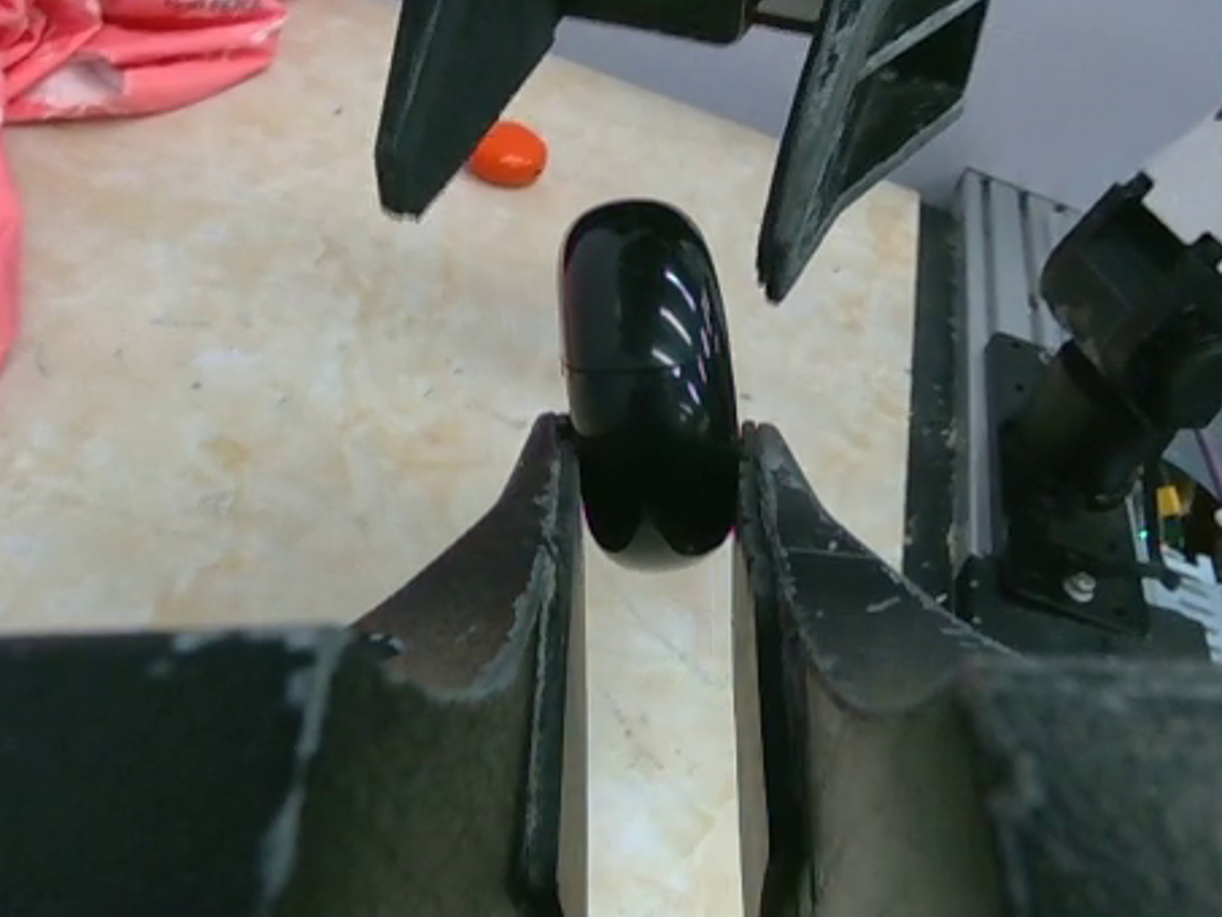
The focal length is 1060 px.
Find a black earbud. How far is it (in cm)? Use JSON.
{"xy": [640, 295], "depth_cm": 12.5}
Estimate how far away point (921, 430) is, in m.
0.554
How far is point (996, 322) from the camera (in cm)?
63.4
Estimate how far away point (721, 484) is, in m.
0.126
